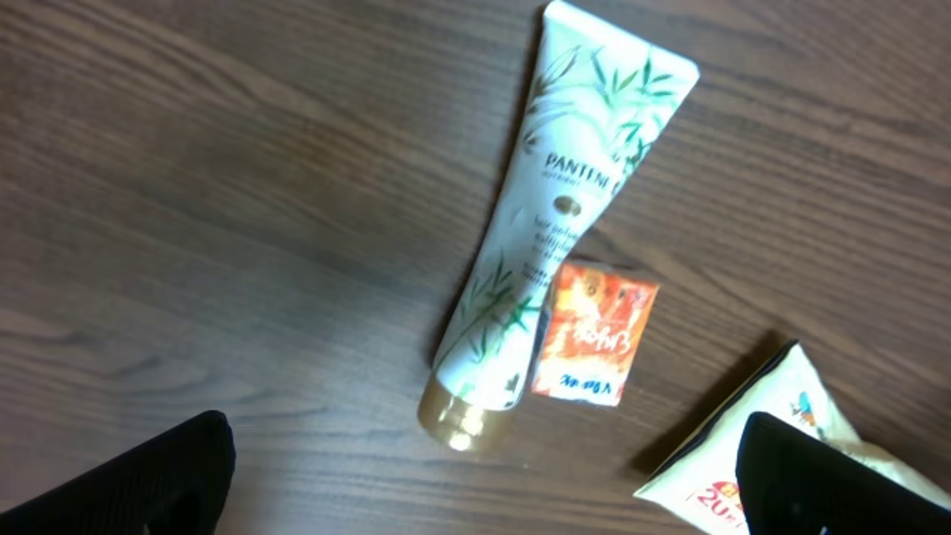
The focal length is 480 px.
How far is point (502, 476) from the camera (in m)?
0.311
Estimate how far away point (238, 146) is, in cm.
23.1
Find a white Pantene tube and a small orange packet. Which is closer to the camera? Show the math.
White Pantene tube: at (612, 83), depth: about 21.4 cm
Small orange packet: at (599, 299), depth: about 24.5 cm
Compare the depths: 21.4 < 24.5
Answer: white Pantene tube
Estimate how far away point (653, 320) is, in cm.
28.6
